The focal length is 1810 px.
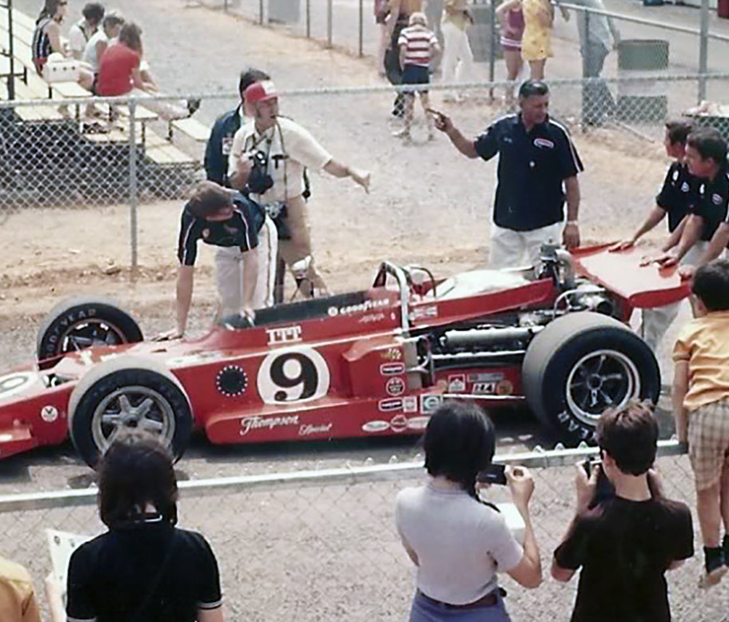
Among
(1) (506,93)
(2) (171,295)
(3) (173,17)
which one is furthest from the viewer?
(3) (173,17)

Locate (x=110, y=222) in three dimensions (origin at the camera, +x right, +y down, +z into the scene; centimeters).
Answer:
(-232, -80, 1646)

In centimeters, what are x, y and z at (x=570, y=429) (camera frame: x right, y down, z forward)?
(114, 66, 998)

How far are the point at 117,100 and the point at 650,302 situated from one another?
5.20 m

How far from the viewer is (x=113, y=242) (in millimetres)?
15757

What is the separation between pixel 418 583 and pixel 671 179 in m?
5.87

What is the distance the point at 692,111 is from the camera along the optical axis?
46.5 feet

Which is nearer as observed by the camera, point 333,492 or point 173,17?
point 333,492

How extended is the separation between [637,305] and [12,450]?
11.7 ft

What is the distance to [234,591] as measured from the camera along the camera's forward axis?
7.92 meters

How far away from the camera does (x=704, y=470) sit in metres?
6.91

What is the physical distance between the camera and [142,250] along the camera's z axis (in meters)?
15.5

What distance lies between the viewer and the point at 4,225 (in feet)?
53.6

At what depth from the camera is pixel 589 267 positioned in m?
10.8

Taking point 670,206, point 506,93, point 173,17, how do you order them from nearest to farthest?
point 670,206
point 506,93
point 173,17

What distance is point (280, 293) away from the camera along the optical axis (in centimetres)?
1225

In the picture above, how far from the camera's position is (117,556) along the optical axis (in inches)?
193

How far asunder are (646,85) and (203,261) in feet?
24.8

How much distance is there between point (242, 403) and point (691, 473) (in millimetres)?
2497

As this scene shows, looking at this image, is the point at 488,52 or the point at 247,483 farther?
the point at 488,52

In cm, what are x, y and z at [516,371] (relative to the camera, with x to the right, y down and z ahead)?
(87, 35, 1031)

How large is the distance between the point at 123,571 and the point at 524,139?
7.09m

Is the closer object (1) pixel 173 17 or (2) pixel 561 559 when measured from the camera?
(2) pixel 561 559
